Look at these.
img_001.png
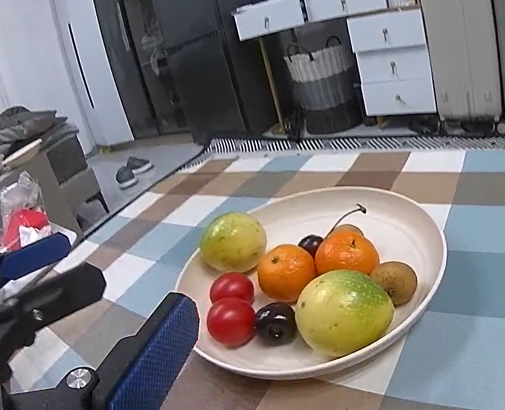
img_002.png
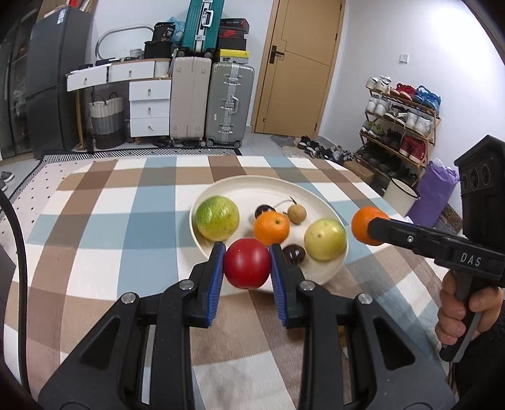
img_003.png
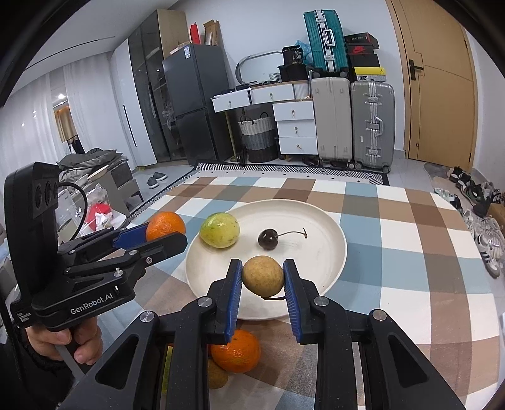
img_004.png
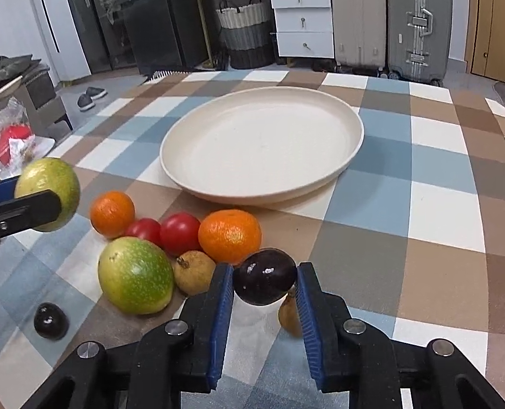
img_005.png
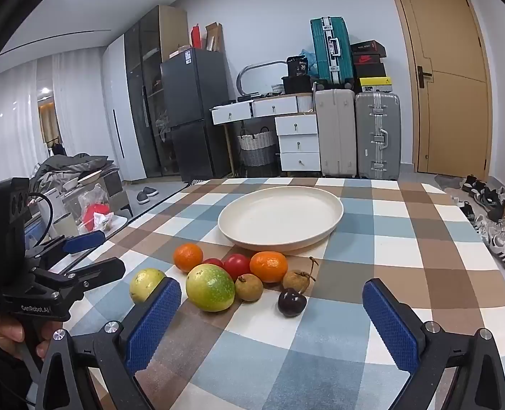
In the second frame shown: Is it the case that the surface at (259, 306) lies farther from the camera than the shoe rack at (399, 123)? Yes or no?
no

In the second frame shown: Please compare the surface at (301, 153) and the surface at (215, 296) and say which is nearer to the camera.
the surface at (215, 296)

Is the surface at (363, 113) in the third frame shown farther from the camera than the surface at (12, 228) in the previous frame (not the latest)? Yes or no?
yes

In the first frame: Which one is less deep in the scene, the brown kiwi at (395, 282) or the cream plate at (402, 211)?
the brown kiwi

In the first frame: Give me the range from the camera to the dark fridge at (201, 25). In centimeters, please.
~204.9 centimetres

